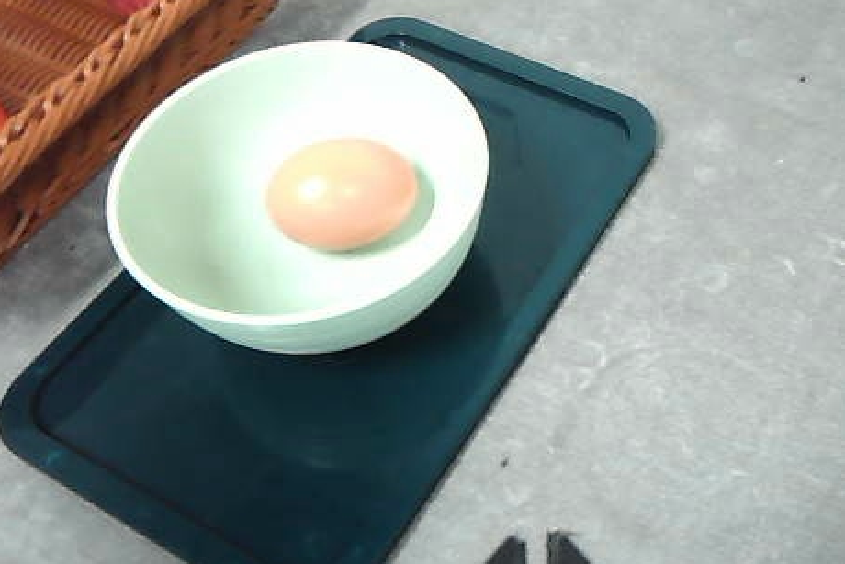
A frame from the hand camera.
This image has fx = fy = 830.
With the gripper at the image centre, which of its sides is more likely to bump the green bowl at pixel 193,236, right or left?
Left

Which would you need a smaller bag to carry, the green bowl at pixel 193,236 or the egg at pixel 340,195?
The egg

